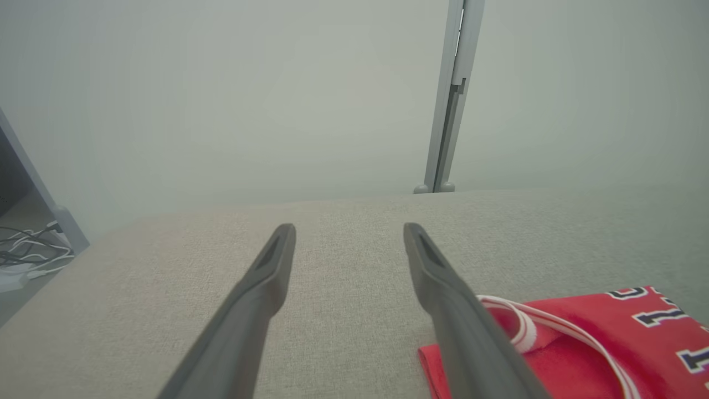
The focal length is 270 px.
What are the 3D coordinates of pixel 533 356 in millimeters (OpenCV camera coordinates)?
(116, 93, 171)

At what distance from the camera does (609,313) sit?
185 mm

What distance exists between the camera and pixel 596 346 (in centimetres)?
16.0

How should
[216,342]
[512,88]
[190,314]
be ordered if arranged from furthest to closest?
[512,88] > [190,314] > [216,342]

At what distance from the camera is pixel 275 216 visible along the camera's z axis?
375 mm

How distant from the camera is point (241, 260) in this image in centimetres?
29.4

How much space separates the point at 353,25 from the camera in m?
0.535

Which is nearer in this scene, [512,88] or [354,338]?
[354,338]

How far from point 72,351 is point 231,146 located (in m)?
0.506

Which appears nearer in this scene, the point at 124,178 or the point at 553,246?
the point at 553,246

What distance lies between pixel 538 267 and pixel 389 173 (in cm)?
47.7

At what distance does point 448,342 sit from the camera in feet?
0.223

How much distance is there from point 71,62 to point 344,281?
0.712 meters

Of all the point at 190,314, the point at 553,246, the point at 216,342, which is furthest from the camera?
the point at 553,246

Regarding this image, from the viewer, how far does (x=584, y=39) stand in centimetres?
58.0

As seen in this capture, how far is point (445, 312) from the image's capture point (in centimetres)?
7.1

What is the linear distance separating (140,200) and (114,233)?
1.276 ft

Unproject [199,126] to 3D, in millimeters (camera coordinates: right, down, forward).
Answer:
(-350, -194, 600)

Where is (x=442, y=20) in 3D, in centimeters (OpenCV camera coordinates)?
(18.0, -39.5, 54.6)

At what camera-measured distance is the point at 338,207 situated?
395mm

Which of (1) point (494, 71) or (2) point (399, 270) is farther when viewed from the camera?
(1) point (494, 71)

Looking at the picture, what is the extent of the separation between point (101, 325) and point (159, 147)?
0.513 meters

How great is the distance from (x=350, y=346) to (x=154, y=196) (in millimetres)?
702
